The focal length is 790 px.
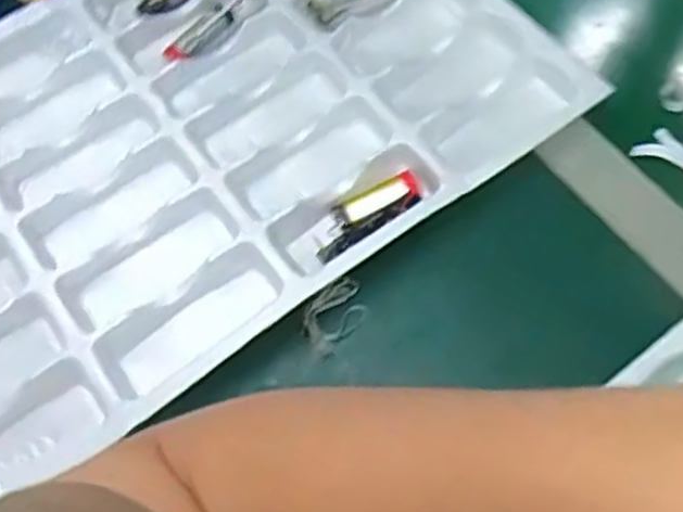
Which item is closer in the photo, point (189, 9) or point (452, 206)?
point (452, 206)

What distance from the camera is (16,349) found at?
1.566 feet

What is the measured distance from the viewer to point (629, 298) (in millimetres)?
439

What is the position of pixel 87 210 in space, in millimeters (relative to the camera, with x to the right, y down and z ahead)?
(-155, -29, 516)

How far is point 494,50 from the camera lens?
52.0 centimetres

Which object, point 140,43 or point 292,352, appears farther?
point 140,43

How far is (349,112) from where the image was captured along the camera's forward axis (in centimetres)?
51.7

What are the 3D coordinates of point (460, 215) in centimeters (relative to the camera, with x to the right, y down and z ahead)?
(7.0, -2.4, 45.1)

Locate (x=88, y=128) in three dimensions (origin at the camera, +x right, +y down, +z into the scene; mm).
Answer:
(-163, -85, 543)

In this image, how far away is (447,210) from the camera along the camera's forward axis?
45.3 cm

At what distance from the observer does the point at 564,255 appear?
44.6cm

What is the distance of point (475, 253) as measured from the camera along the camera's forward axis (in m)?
0.45

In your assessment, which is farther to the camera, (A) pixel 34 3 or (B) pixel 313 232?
(A) pixel 34 3

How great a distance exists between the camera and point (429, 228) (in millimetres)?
453

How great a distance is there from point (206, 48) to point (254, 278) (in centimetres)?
18.7

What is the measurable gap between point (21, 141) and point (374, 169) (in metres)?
0.24

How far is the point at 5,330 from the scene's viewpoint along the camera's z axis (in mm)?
479

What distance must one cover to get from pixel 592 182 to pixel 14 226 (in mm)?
349

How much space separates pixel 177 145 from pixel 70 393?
0.527 ft

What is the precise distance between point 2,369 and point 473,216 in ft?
0.92

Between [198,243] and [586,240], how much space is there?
9.33 inches
